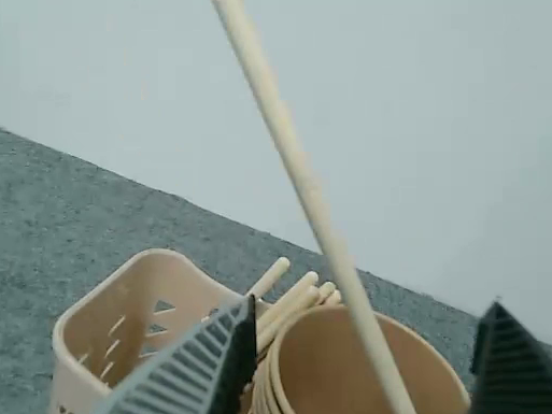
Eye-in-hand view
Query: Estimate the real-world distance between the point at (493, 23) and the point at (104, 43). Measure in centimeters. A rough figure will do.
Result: The distance from the point at (493, 23) to the point at (104, 43) is 38 cm.
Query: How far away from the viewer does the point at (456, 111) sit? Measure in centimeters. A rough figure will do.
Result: The camera is separated from the point at (456, 111) by 51 cm.
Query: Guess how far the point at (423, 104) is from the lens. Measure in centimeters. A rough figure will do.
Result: Measured from the camera, the point at (423, 104) is 51 cm away.
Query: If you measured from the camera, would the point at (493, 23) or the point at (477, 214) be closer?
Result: Depth-wise, of the point at (493, 23) and the point at (477, 214), the nearer is the point at (493, 23).
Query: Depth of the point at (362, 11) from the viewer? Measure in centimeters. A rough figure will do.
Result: The point at (362, 11) sits 47 cm from the camera.
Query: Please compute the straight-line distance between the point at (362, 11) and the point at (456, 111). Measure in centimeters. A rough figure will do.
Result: The direct distance between the point at (362, 11) and the point at (456, 111) works out to 14 cm.
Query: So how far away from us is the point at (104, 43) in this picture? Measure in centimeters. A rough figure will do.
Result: From where the picture was taken, the point at (104, 43) is about 50 cm away.
